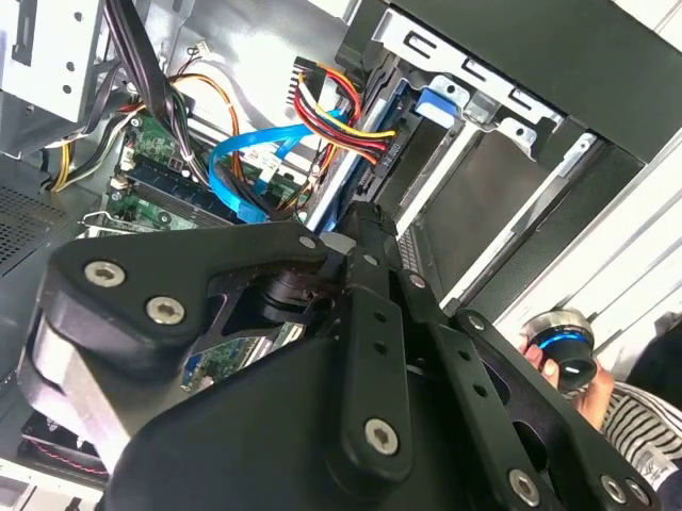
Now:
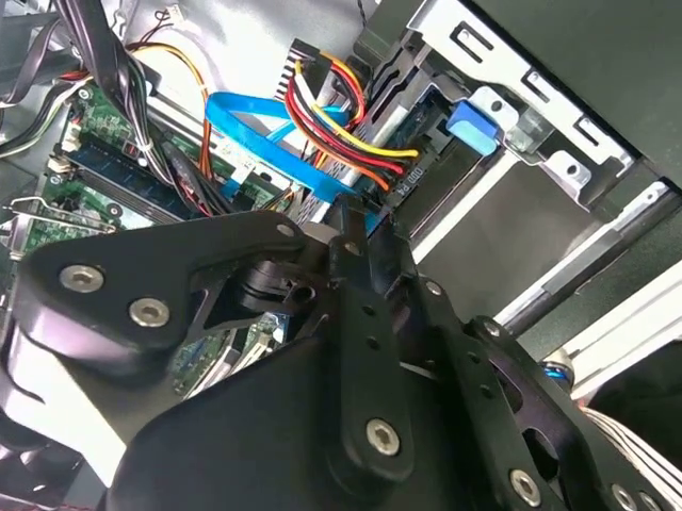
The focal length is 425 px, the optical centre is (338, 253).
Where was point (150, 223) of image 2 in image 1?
[195, 226]
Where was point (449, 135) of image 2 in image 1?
[419, 116]
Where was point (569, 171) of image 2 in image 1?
[518, 133]
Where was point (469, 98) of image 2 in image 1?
[429, 85]
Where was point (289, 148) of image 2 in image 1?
[306, 150]
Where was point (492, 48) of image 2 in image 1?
[436, 47]
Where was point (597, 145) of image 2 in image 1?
[530, 109]
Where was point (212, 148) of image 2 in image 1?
[241, 156]
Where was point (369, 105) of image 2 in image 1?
[364, 102]
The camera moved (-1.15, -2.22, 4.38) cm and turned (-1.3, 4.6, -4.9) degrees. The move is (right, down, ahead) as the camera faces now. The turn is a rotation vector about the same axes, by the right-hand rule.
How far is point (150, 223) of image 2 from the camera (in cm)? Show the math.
Same point in image 1: (195, 226)
Lens distortion: small
Without the rotation = (195, 226) rotated by (1.3, -4.6, 4.9) degrees = (159, 201)
Parallax in y = 201 - 223 = -22 px
Pixels from centre = 201 - 253 = -52 px
Depth = (focal length * move down - pixels from centre * move ahead) / parallax = (425 * (-2.22) - (-52) * 4.38) / (-22) = (-943.5 - (-227.76)) / (-22) = -715.74 / (-22) = 32.5 cm
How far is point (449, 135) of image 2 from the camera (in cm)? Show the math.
Same point in image 1: (419, 116)
Lens distortion: small
Without the rotation = (419, 116) rotated by (1.3, -4.6, 4.9) degrees = (396, 113)
Parallax in x = 396 - 449 = -53 px
Pixels from centre = 396 - 338 = 58 px
Depth = (focal length * move right - pixels from centre * move ahead) / parallax = (425 * (-1.15) - 58 * 4.38) / (-53) = (-488.75 - 254.04) / (-53) = -742.79 / (-53) = 14.0 cm
